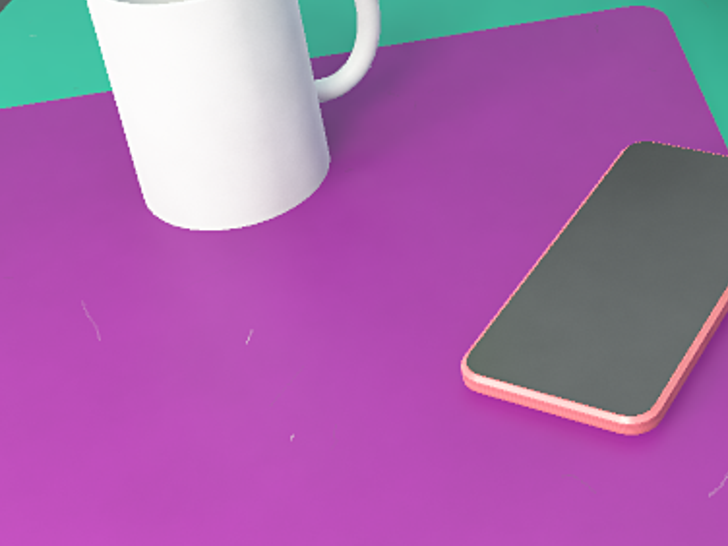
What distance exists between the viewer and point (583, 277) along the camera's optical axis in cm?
59.3

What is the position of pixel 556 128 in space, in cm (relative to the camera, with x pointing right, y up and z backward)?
(8.3, 6.2, -68.8)

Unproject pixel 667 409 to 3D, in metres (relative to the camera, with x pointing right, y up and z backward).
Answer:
(0.102, -0.046, -0.540)

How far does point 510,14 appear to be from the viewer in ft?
2.543

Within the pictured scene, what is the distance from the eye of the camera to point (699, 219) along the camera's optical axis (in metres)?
0.609

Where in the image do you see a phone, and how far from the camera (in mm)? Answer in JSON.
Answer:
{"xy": [632, 287], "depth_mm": 584}

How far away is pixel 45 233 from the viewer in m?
0.687

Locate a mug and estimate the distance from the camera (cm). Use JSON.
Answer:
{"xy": [219, 62], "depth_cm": 62.1}

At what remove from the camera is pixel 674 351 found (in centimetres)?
55.3

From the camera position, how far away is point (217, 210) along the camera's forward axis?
662mm

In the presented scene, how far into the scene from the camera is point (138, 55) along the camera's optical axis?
62.3 centimetres

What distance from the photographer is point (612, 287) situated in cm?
58.6
